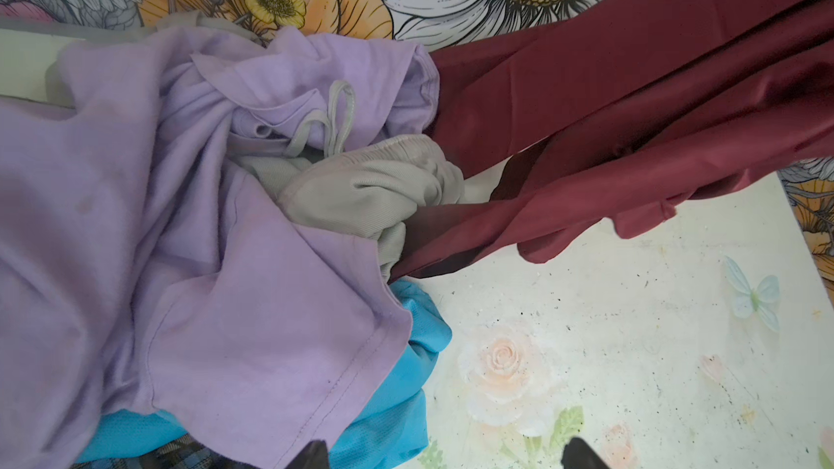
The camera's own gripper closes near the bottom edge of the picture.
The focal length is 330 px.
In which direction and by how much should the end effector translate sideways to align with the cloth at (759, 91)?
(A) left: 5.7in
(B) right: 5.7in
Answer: B
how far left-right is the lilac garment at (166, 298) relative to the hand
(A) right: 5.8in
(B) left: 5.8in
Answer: B
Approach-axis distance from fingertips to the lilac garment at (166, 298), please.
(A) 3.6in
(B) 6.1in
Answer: A
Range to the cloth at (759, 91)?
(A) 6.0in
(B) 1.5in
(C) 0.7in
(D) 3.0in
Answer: A
